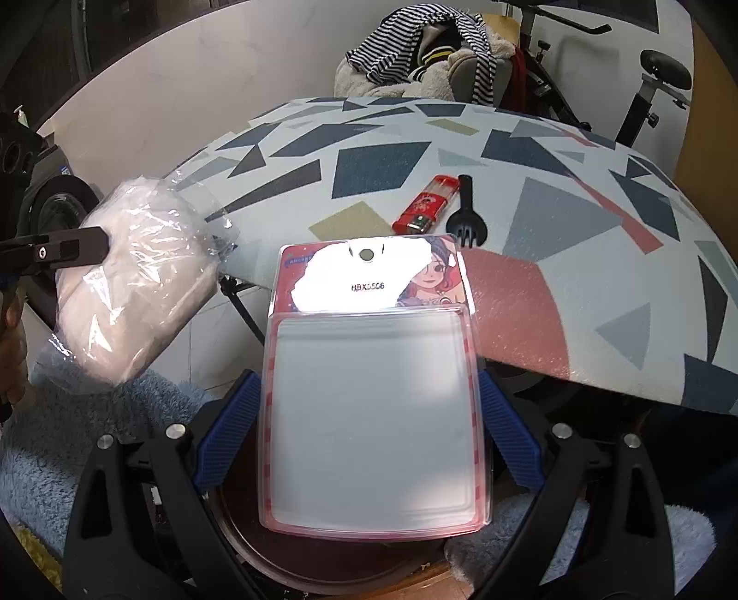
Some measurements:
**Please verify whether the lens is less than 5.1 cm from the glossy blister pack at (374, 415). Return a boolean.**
false

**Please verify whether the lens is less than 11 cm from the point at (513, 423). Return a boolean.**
true

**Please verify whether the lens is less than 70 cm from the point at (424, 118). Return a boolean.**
true

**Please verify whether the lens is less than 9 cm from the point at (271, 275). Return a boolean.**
false

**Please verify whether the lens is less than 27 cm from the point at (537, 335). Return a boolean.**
true

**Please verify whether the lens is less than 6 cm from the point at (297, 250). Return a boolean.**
false

